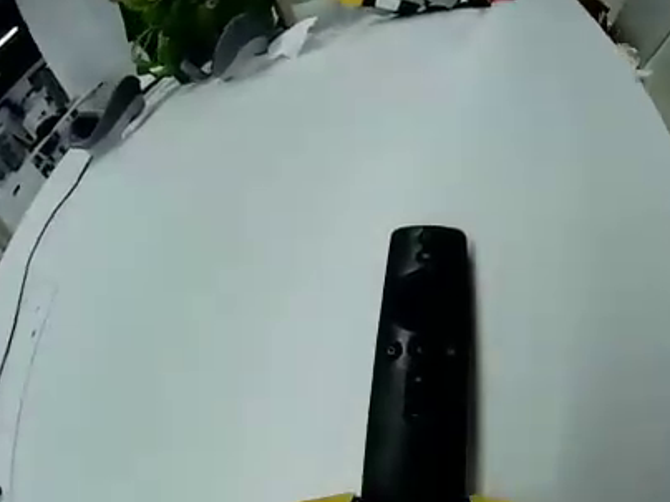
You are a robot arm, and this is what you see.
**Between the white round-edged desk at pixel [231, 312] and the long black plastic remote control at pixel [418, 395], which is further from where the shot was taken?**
My answer is the white round-edged desk.

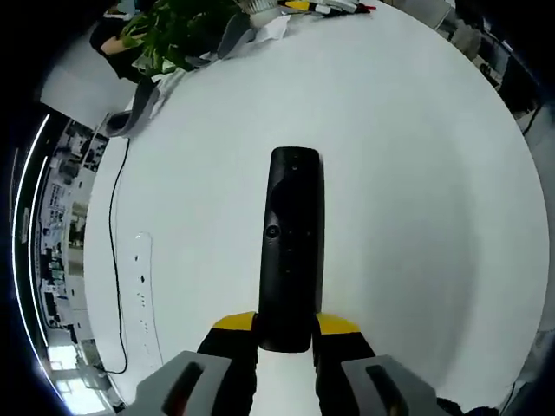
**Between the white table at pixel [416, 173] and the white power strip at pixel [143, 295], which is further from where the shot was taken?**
My answer is the white power strip.

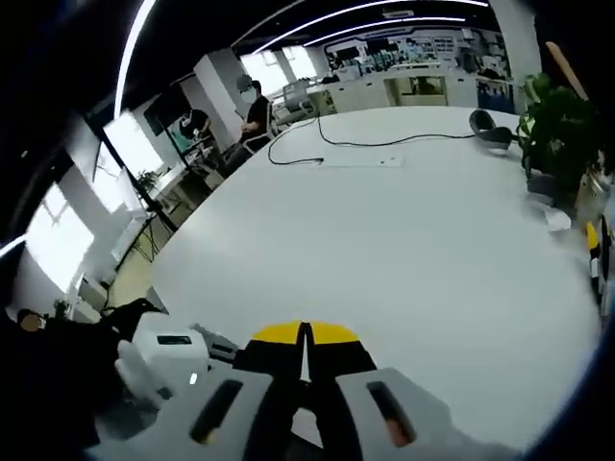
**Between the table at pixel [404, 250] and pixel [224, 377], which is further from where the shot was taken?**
My answer is the table at pixel [404, 250].

